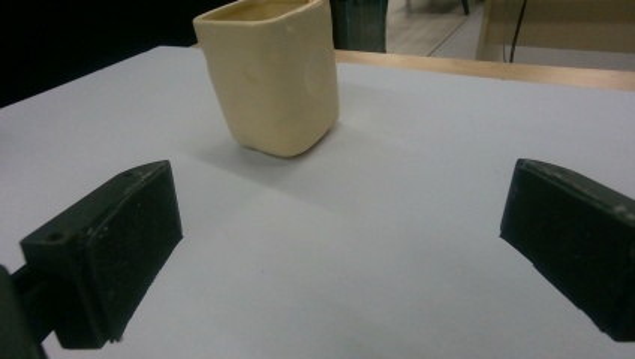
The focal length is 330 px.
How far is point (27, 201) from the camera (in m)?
0.284
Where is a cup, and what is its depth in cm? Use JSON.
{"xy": [265, 38], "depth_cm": 21.0}
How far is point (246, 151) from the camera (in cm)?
29.6
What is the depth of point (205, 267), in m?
0.198
